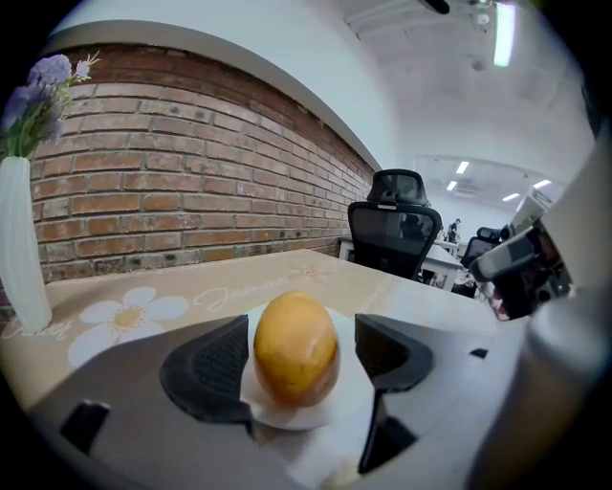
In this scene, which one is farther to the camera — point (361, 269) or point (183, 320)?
point (361, 269)

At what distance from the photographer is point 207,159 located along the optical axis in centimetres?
38.0

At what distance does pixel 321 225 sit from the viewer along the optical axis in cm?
90.5

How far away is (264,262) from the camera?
1.262ft

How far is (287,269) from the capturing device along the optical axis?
35.5 centimetres

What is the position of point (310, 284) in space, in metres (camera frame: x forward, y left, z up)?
(0.287, -0.007, -0.082)

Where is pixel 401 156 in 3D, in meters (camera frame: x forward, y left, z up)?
(1.954, -1.588, 1.483)

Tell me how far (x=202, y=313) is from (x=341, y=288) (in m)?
0.246

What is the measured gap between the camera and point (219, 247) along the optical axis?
0.477 metres

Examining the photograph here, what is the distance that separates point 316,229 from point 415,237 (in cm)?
55.4

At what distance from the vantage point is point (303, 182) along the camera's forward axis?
721 mm

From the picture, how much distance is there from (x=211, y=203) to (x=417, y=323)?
61.3 cm

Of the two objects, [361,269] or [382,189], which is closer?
[361,269]

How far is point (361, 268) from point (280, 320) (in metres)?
0.386

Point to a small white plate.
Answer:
[356,382]

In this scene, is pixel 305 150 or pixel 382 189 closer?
pixel 305 150

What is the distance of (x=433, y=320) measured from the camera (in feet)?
0.589

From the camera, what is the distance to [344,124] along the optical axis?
0.672 metres
